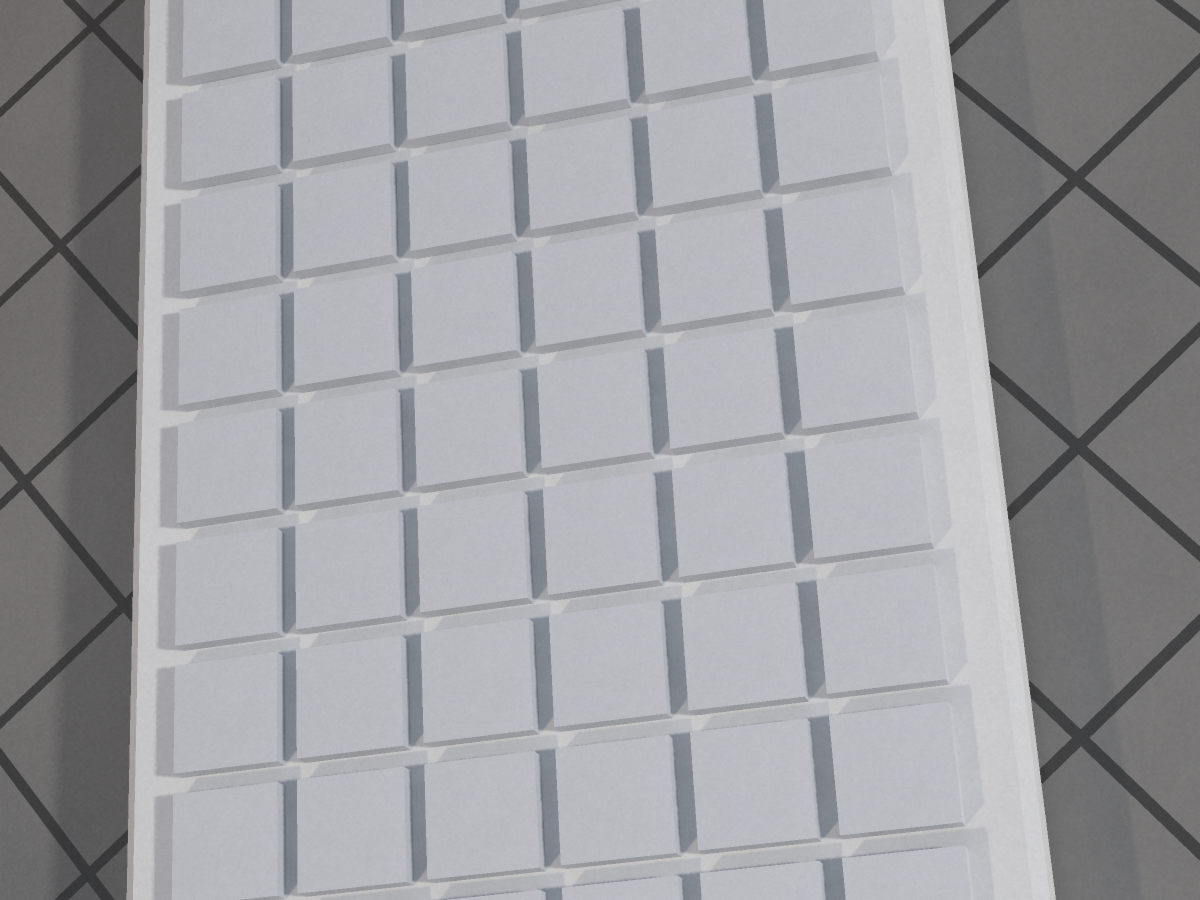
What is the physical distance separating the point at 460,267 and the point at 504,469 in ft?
0.110

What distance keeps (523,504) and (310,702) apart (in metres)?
0.041

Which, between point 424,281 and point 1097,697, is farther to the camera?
point 424,281

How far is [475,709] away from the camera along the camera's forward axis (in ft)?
1.039

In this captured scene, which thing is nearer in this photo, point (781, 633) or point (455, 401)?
point (781, 633)

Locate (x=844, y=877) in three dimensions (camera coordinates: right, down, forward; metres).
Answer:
(0.032, 0.055, 0.295)

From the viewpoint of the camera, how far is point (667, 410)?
1.073 feet

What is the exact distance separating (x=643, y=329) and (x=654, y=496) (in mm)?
26

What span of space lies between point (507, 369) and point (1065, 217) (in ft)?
0.279

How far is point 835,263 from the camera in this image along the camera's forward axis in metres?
0.324

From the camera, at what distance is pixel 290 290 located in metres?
0.351

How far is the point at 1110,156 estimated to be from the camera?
0.337 metres

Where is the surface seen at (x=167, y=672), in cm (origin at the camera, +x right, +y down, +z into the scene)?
(-6.4, 3.3, 33.5)

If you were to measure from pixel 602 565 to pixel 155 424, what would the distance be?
78 mm

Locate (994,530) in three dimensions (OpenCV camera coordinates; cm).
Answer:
(5.3, 1.1, 30.9)

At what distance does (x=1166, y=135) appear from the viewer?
0.335m

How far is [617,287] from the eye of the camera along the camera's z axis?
0.333m

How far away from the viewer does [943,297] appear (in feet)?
1.054

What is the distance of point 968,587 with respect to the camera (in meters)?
0.306
